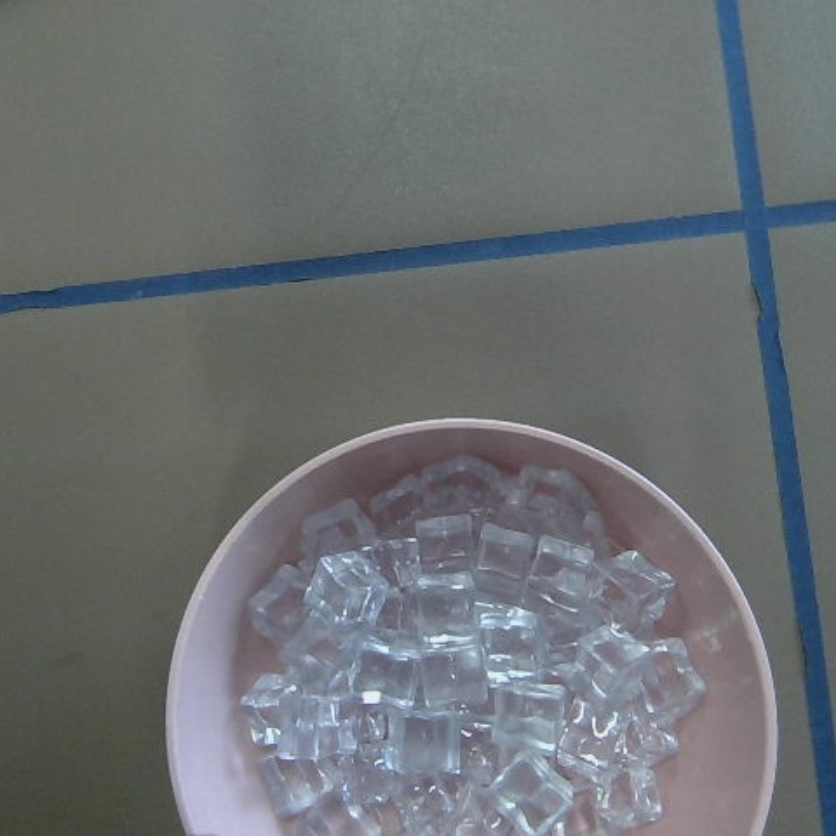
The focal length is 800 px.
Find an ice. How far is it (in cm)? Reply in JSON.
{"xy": [262, 701], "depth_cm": 32.2}
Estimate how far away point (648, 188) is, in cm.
37.6
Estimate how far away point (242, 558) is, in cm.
29.5
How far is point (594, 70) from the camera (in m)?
0.382
